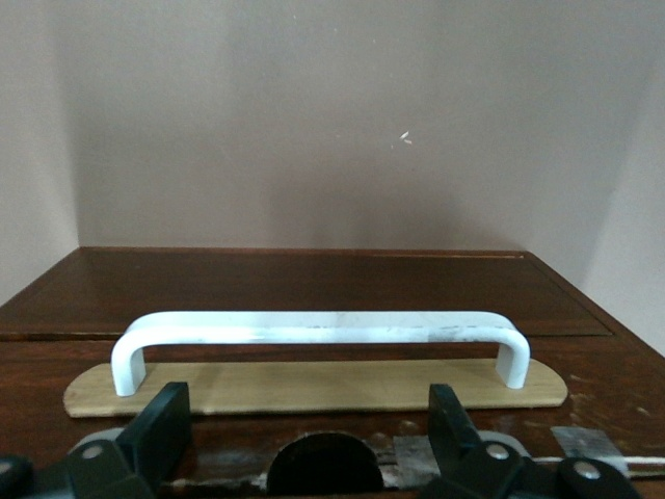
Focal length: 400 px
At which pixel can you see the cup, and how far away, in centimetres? can't see any cup
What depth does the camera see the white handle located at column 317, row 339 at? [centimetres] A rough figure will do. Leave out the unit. 15
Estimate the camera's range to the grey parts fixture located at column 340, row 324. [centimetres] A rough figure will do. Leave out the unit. not in the image
